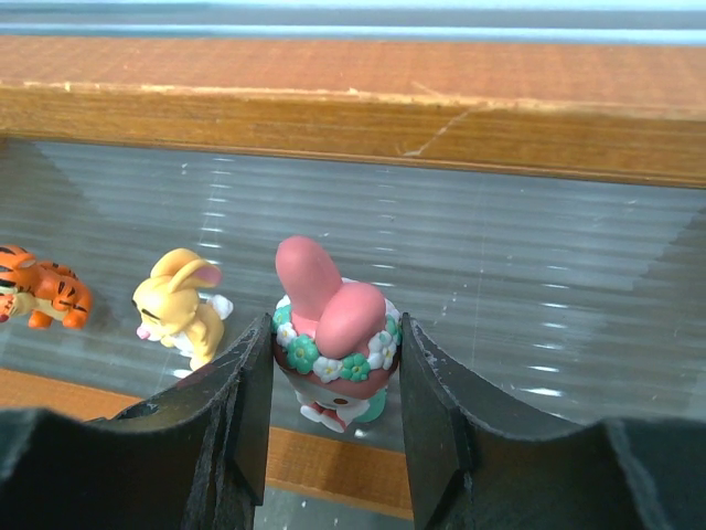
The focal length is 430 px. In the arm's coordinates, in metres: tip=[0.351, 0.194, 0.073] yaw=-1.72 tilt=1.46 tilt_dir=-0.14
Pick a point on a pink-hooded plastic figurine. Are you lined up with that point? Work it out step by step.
Pink-hooded plastic figurine: at (334, 322)
Spot straight below the gripper: (342, 327)
Offset right in the image ≈ 0.003 m
Offset up in the image ≈ -0.013 m
Image right, in the arm's axes = (cos(yaw), sin(yaw)) = (cos(-1.72), sin(-1.72)) = (-0.149, -0.989)
Image up, in the arm's axes = (-sin(yaw), cos(yaw)) = (0.989, -0.149)
Move = offset right · image right + offset up · image up = 0.003 · (-0.149, -0.989) + (-0.013) · (0.989, -0.149) = (-0.013, -0.001) m
Target = tip + move = (0.351, 0.194) + (-0.013, -0.001) = (0.338, 0.193) m
Length of the move = √((-0.013)² + (-0.001)²) = 0.013 m
Lined up (within 0.02 m)? 0.013 < 0.02, so yes
